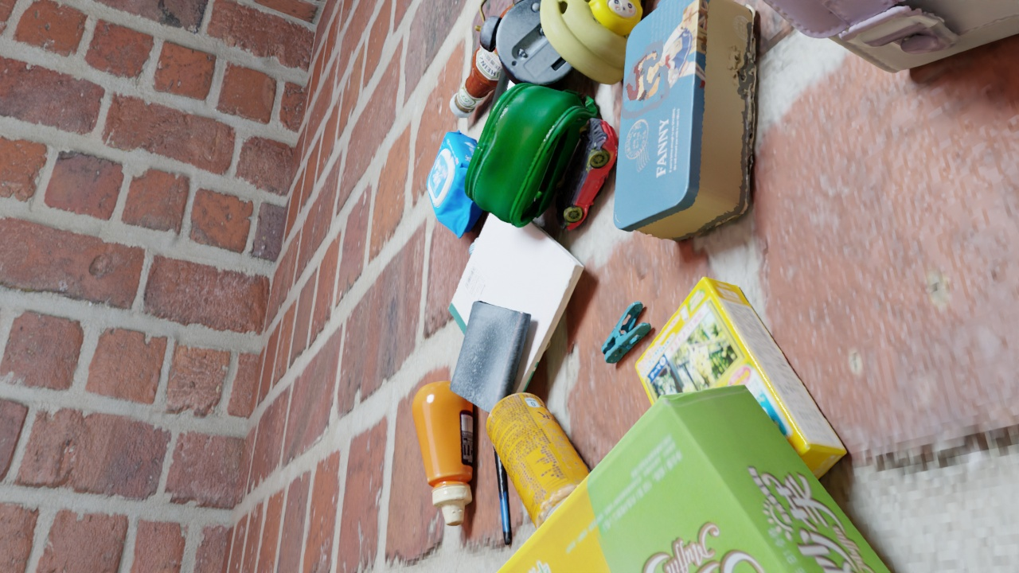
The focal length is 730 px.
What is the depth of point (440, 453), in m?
0.744
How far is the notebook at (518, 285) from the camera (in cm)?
73.1
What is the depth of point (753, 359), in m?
0.425
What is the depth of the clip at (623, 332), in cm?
56.8
